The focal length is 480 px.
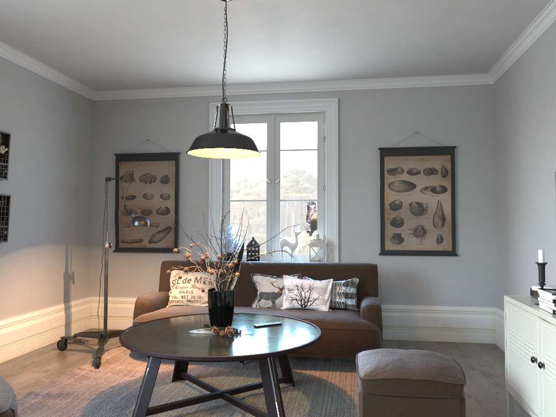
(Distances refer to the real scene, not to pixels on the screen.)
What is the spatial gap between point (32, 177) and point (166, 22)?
208 centimetres

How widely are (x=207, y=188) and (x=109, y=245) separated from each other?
136 centimetres

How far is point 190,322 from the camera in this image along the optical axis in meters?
3.44

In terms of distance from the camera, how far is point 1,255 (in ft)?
13.7

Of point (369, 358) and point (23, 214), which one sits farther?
point (23, 214)

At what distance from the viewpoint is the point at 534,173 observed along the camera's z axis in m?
3.87

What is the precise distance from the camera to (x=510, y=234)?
14.6 ft

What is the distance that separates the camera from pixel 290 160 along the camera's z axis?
5.33 meters

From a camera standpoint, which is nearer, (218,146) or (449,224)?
(218,146)

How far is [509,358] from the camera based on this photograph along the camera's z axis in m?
2.88

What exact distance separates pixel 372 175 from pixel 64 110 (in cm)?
335

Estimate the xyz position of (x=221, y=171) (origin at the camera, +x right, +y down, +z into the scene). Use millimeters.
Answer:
(-636, -382, 5394)

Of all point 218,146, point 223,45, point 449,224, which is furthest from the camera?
point 449,224

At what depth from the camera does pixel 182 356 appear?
2.55 meters

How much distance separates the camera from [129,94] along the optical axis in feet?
18.3

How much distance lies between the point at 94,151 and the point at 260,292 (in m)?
2.74

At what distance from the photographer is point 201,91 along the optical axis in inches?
214

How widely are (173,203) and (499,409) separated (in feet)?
12.3

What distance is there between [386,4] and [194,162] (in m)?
2.84

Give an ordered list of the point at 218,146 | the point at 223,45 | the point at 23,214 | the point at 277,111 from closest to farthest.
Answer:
the point at 218,146 < the point at 223,45 < the point at 23,214 < the point at 277,111

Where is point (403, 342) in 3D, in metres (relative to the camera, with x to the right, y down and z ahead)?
(1.27, 1.39, 4.87)

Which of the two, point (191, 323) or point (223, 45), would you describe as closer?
point (191, 323)

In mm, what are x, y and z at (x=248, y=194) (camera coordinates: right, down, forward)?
(-331, -120, 5387)
